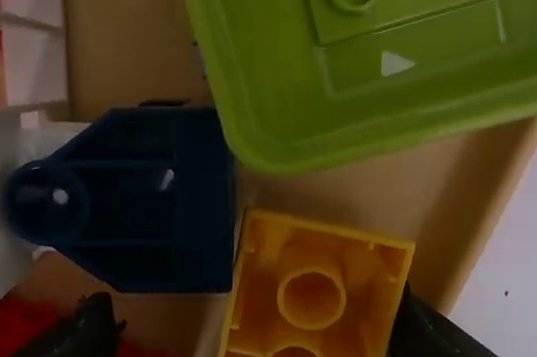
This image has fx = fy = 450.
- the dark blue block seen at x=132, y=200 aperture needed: 1.4 inches
